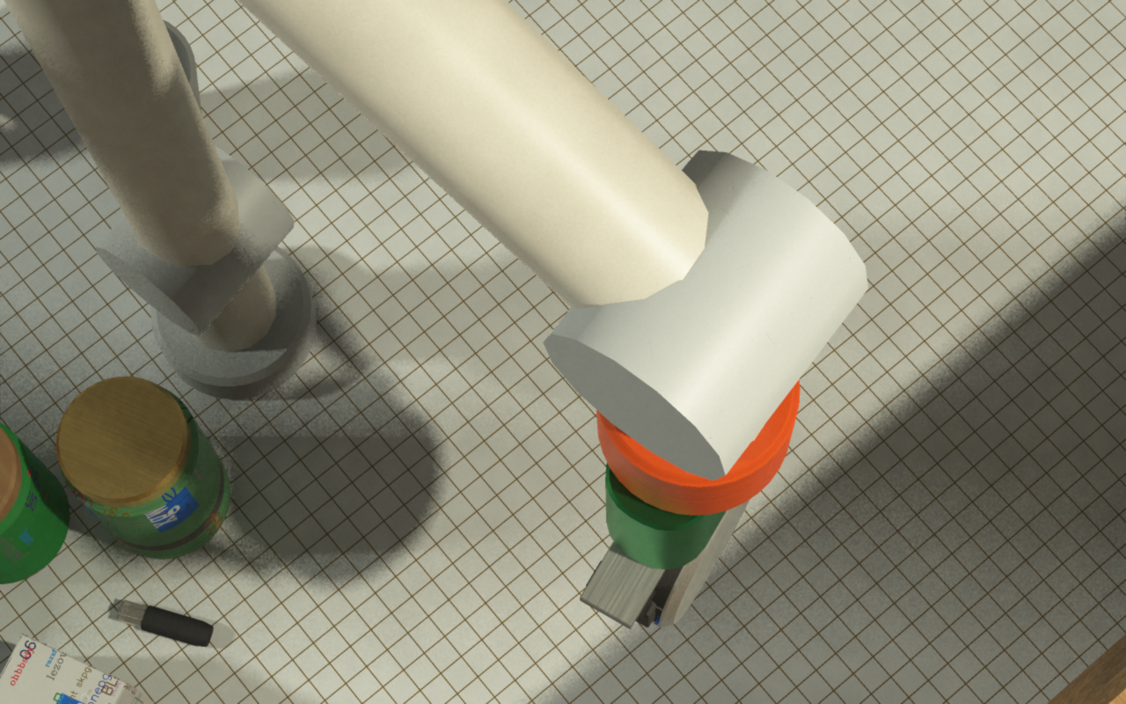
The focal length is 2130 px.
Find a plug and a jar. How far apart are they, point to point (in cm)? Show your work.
Plug: at (165, 623), depth ≈ 119.2 cm
Jar: at (142, 467), depth ≈ 109.1 cm
Offset across the image ≈ 9.3 cm
Depth offset = 119.2 − 109.1 = 10.1 cm
Straight-line distance = √(offset across the image² + depth offset²) = √(9.3² + 10.1²) = 13.7 cm
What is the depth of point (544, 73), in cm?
62.1
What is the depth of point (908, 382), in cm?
124.5
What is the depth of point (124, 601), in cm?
119.9
